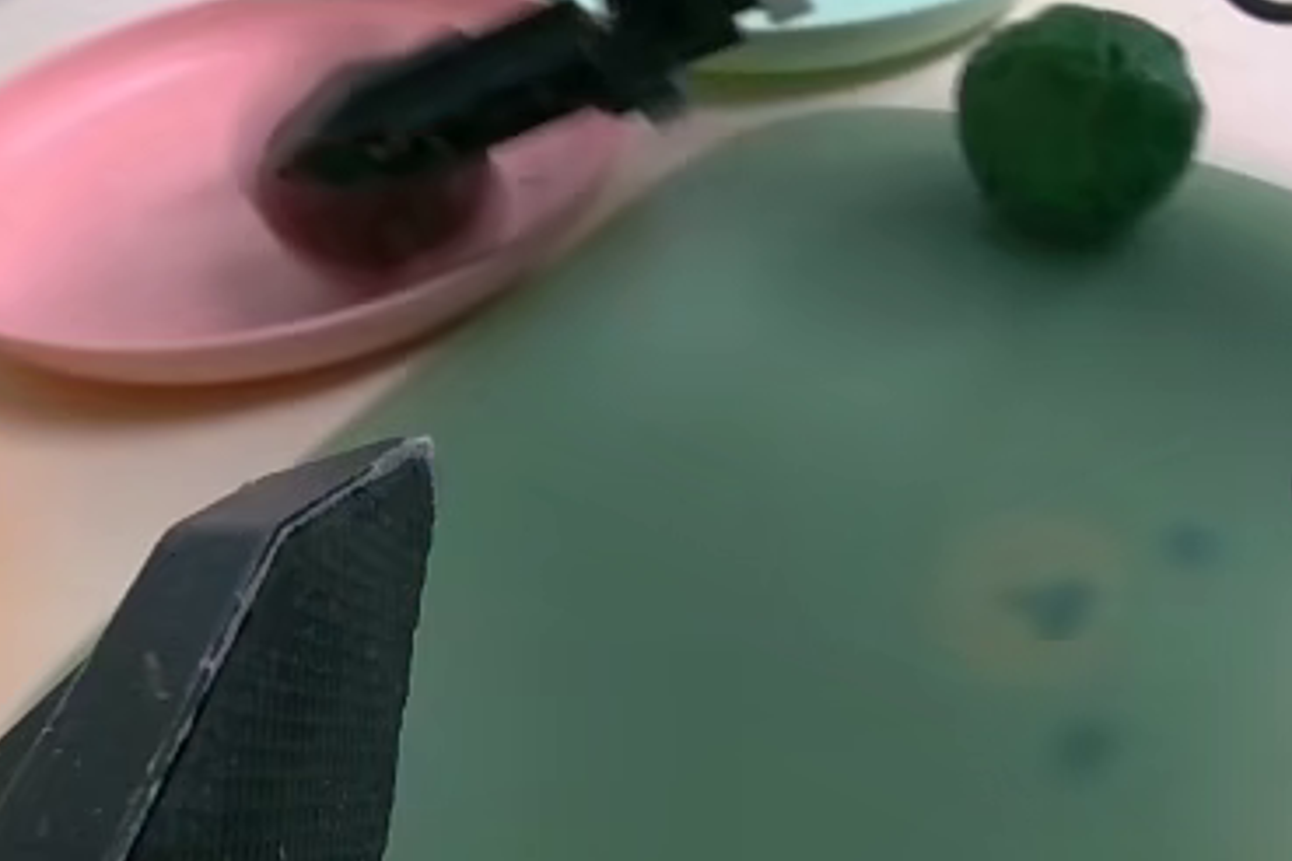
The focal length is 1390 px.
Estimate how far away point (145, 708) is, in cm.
6.4
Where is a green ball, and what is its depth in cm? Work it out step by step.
Position in the image: (1080, 106)
Edge pixels: (968, 165), (1192, 85)
Apparent size = sqrt((1192 - 968)^2 + (165 - 85)^2) = 238 px
Real size: about 5.5 cm
Distance from the camera = focal length * real size / apparent size = 1390 * 5.5 / 238 = 32.1 cm
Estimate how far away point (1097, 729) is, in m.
0.23
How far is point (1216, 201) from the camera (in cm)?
35.4
